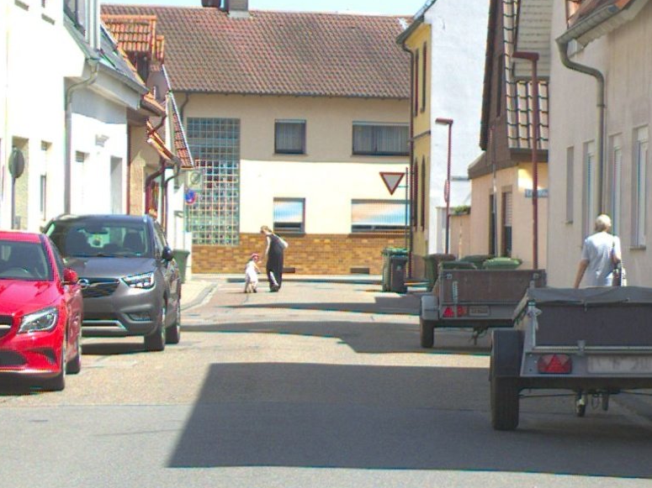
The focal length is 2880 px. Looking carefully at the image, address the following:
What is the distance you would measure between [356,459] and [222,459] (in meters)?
0.86

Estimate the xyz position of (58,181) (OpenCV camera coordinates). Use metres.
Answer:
(-4.03, -0.94, 43.47)

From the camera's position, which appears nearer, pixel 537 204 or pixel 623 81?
pixel 623 81

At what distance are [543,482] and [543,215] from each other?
3666 cm

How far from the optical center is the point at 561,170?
2111 inches

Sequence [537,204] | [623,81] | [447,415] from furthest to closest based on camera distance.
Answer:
[537,204]
[623,81]
[447,415]

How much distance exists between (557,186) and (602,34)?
1629 cm

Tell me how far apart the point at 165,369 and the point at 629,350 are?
9.60m

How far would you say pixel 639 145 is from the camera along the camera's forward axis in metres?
38.5

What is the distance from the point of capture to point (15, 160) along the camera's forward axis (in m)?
40.4

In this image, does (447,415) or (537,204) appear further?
(537,204)

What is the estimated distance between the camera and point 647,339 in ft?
66.1

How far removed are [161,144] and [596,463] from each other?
42.2 m

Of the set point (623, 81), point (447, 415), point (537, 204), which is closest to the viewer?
point (447, 415)

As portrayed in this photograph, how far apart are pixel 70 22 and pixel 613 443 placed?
2552cm

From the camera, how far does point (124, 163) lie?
52710 mm

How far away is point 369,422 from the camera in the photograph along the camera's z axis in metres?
21.8

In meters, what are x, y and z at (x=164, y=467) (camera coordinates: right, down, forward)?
(-1.00, 1.37, 17.74)

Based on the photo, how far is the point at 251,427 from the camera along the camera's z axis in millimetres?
20728

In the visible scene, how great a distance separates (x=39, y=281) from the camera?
25900 mm

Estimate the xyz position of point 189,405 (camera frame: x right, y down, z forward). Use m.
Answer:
(-1.12, 1.32, 23.71)

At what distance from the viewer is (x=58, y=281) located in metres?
26.0
